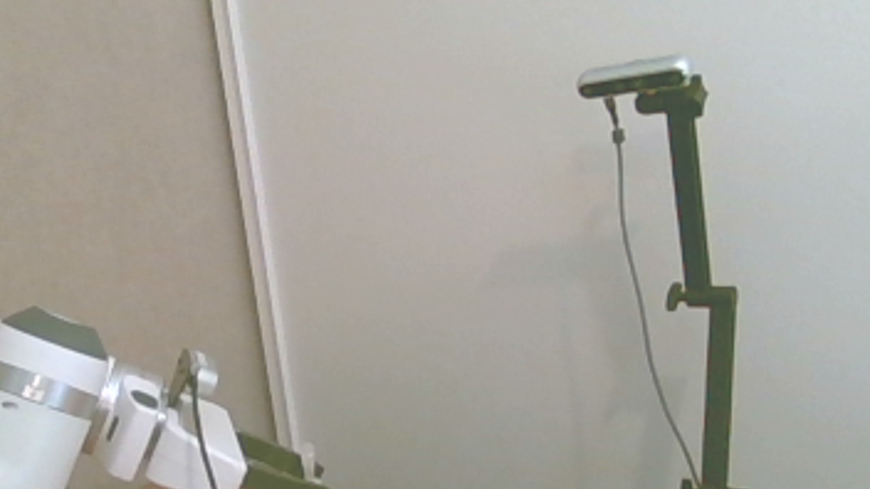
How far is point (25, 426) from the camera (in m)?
0.71
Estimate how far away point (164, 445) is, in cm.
78.1
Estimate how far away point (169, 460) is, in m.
0.78
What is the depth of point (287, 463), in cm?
93.9
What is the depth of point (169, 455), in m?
0.78
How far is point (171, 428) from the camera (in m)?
0.78
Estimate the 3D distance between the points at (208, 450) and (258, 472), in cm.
6.6
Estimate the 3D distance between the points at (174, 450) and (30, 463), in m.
0.12
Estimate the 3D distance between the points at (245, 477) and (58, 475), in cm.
16.4
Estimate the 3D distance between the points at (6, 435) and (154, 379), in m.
0.17
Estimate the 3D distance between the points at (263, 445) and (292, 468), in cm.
3.7
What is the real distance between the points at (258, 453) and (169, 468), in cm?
16.3
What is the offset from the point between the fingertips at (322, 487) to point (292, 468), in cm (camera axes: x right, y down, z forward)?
-2.9, -1.5, 3.3
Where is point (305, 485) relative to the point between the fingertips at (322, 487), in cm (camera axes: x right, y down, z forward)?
-1.5, -1.0, -5.9
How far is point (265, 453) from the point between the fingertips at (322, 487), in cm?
6.8
